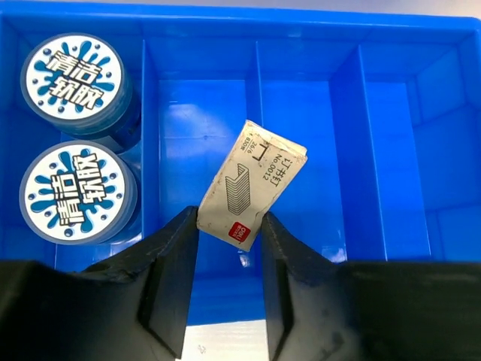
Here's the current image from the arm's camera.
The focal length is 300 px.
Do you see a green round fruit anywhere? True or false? false
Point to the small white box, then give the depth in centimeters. (x=252, y=184), 13.3 centimeters
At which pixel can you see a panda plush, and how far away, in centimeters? I can't find the panda plush in this picture.
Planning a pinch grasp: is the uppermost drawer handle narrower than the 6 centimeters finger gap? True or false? I can't see the uppermost drawer handle here.
